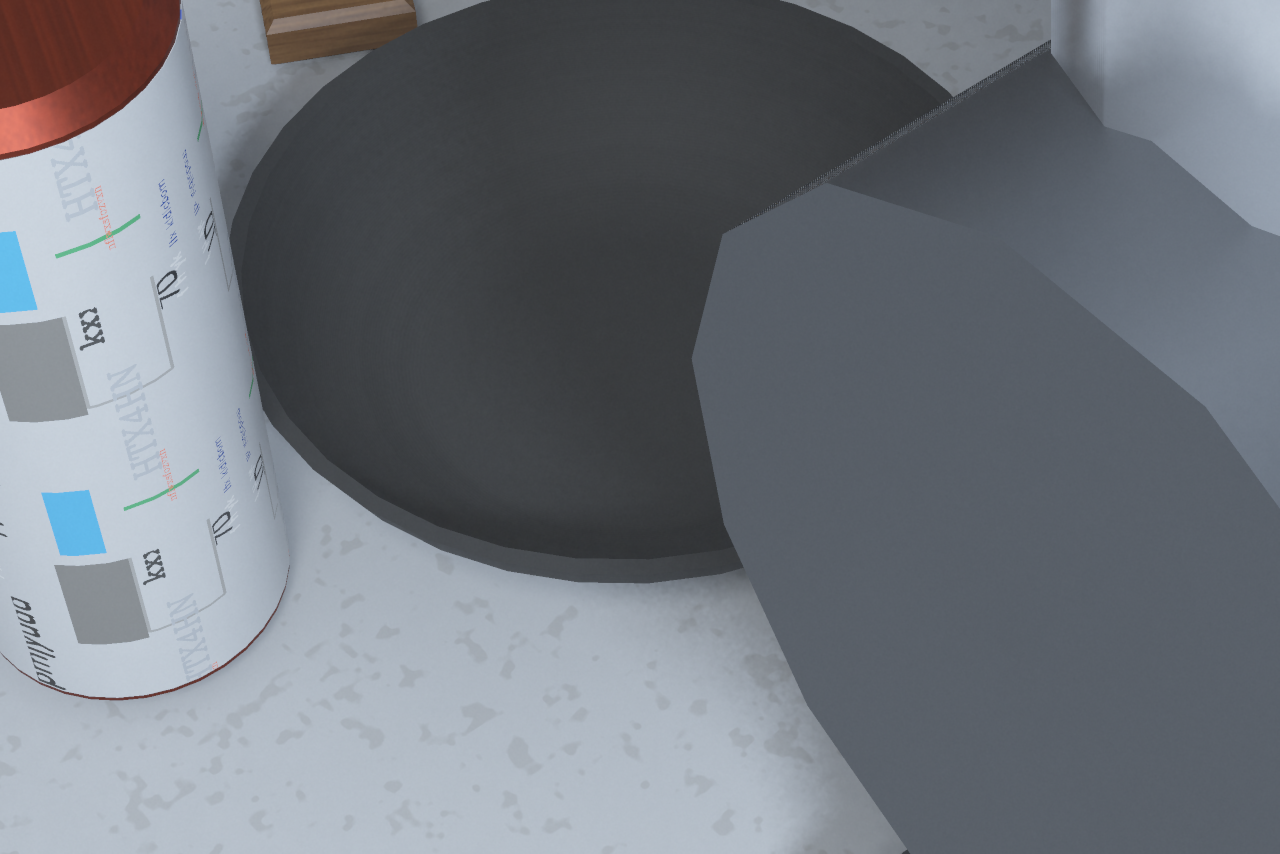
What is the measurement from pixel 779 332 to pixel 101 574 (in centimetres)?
21.7

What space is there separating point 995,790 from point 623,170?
11.48 inches

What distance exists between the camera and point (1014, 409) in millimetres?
210

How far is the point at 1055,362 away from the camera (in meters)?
0.201

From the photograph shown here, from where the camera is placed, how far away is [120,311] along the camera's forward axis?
15.24 inches

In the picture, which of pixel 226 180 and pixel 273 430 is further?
pixel 226 180

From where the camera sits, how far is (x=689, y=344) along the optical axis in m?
0.501

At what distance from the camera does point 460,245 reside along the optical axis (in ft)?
1.689

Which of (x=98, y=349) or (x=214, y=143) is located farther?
(x=214, y=143)

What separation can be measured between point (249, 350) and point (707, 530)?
87mm

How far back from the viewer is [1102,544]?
209mm

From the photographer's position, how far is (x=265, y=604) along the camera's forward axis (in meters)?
0.460

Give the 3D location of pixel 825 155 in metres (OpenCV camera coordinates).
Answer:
(0.035, -0.051, 0.515)

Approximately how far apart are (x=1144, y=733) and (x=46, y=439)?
0.733ft

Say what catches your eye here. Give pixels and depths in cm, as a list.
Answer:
- bowl [539, 263]: 51.4 cm

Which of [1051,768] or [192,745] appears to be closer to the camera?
[1051,768]

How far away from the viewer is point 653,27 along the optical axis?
1.710 feet

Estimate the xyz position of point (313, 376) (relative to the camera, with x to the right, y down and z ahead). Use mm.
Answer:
(-57, -9, 480)
